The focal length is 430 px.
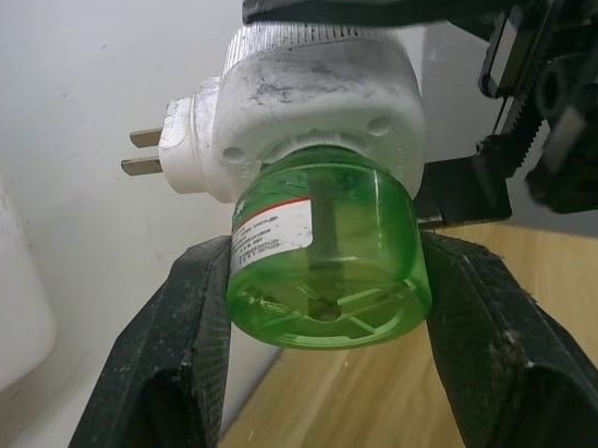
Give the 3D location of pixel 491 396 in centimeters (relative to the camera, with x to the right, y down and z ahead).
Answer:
(2.8, 2.5, 6.4)

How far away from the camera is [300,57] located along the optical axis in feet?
0.29

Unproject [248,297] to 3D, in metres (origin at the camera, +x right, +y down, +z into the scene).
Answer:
(-0.009, 0.013, 0.078)

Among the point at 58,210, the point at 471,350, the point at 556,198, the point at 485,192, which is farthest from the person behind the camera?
the point at 58,210

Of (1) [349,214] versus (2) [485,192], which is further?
(2) [485,192]

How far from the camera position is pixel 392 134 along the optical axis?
89 millimetres

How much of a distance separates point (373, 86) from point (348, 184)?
0.81 inches

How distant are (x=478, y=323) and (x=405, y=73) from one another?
0.165ft

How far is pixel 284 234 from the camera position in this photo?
0.08 metres

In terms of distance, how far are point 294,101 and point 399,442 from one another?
0.28 metres

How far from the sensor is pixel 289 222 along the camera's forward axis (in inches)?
3.04

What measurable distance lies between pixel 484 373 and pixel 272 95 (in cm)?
6.6

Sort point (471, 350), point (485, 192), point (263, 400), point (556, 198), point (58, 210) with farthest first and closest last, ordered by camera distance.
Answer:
1. point (263, 400)
2. point (58, 210)
3. point (485, 192)
4. point (556, 198)
5. point (471, 350)

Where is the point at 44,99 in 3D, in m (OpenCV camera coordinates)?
(-0.106, -0.051, 0.173)

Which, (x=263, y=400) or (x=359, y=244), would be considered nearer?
(x=359, y=244)

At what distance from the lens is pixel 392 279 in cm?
7.3

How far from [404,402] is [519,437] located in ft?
0.93

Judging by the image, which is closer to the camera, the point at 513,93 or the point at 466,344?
the point at 466,344

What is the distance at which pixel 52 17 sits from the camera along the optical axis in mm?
173

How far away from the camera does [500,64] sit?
0.12 m

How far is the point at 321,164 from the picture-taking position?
0.08 m

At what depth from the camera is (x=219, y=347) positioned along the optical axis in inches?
2.98

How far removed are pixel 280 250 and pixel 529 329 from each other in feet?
0.13
